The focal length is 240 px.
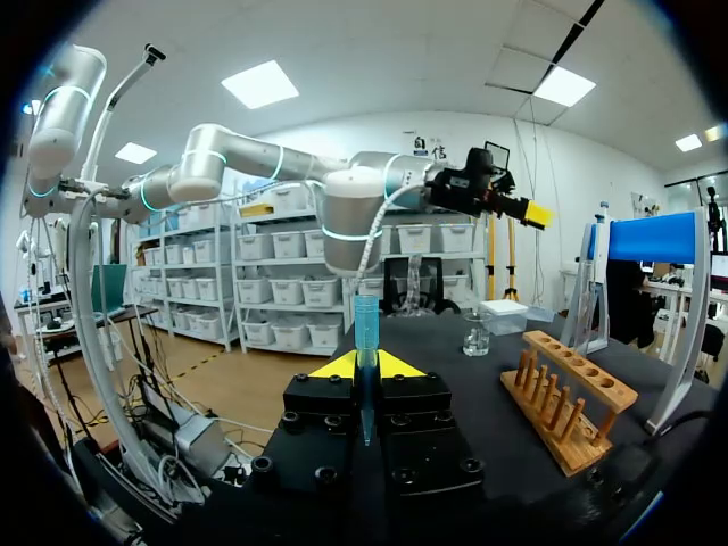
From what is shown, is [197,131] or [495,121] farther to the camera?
[495,121]

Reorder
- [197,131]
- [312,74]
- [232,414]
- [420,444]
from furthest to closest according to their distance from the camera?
[312,74] → [232,414] → [197,131] → [420,444]

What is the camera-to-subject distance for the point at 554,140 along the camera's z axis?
212.0 centimetres

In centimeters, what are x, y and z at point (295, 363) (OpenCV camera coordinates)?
(-67.3, 89.6, 200.3)

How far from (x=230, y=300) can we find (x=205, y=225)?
0.87 m

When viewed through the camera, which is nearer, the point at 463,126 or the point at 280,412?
the point at 280,412

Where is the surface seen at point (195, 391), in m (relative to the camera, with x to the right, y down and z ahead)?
(-1.329, 0.967, 1.288)

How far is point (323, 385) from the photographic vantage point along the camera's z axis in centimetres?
8.1

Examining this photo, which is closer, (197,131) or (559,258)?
(197,131)

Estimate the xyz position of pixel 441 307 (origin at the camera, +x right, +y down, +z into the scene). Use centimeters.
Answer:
(52.2, 29.9, 164.2)

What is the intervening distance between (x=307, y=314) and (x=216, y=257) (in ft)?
3.67

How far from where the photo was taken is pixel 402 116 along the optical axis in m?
2.36

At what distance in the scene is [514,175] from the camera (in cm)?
222.2

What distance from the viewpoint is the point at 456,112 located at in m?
2.28

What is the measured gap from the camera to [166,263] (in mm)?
2338

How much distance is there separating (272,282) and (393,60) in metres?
2.27

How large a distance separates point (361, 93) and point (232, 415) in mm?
2980

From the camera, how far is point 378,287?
1.94 m

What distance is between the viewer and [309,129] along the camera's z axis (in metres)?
2.50

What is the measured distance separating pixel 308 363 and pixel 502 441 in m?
2.09

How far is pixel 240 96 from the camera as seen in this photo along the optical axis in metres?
1.68

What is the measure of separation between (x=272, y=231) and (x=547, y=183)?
3.31 metres

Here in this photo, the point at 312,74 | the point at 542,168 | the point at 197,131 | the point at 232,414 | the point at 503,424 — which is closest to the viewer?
the point at 503,424
